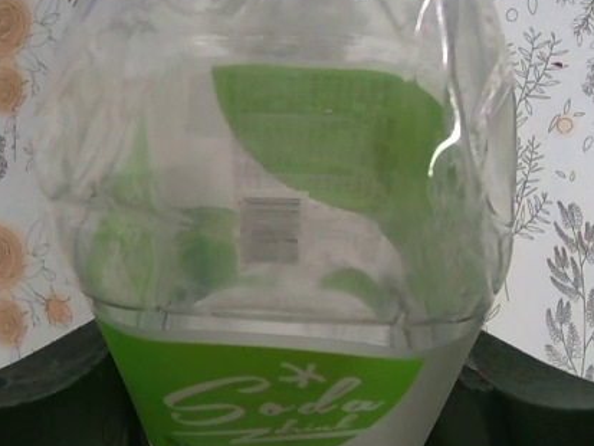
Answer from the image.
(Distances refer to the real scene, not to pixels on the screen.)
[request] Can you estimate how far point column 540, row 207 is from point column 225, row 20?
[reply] 19.5 centimeters
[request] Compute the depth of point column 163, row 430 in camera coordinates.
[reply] 8.6 centimeters
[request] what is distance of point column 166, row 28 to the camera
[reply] 31.0 centimeters
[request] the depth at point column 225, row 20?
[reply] 30.7 centimeters
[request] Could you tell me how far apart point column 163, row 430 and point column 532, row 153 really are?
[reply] 25.7 centimeters
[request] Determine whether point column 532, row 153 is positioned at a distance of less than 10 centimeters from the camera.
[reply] No
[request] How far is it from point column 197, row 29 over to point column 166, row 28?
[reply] 1.8 centimeters
